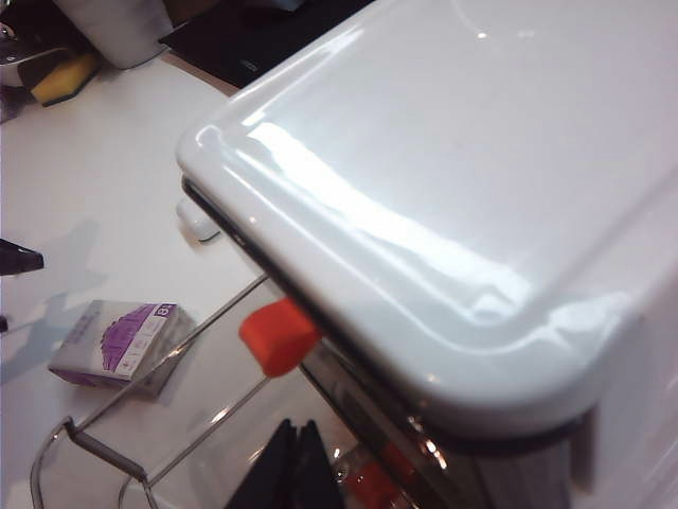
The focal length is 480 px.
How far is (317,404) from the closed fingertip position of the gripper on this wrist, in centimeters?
16.2

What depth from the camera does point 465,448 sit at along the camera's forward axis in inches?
2.49

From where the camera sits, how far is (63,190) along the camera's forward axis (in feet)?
1.801

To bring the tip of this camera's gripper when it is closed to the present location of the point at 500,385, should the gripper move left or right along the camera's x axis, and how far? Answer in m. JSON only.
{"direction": "right", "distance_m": 0.028}

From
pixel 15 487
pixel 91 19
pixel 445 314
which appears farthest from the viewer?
pixel 91 19

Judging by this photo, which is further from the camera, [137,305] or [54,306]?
[54,306]

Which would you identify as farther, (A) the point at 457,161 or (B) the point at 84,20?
(B) the point at 84,20

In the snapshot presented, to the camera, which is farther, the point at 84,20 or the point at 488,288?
the point at 84,20

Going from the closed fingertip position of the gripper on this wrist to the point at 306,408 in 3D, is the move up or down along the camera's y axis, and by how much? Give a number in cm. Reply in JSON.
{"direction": "down", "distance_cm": 4.4}

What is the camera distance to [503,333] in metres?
0.062

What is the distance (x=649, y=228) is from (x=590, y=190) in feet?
0.040

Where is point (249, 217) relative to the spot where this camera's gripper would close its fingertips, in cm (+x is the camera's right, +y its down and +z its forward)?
(-1.1, -4.5, 0.7)

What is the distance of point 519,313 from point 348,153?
0.058 m

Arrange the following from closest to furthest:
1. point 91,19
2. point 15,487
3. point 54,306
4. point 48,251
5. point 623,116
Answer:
1. point 623,116
2. point 15,487
3. point 54,306
4. point 48,251
5. point 91,19

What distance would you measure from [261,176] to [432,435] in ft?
0.232

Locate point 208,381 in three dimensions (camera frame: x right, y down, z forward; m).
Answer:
(-0.081, 0.076, 0.287)

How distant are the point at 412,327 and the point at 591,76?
0.071 meters

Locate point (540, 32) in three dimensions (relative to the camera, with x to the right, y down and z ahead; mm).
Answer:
(48, -54, 119)

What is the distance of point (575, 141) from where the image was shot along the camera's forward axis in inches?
3.45

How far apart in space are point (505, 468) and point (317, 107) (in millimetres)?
96

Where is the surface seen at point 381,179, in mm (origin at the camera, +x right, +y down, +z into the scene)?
(7, -15, 98)

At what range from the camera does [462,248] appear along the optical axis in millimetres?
77

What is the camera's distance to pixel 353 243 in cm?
8.6

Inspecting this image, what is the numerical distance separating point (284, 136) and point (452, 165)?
0.048 meters

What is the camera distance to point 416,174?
0.096 meters

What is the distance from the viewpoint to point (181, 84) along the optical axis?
65.8 centimetres

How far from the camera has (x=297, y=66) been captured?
0.490 feet
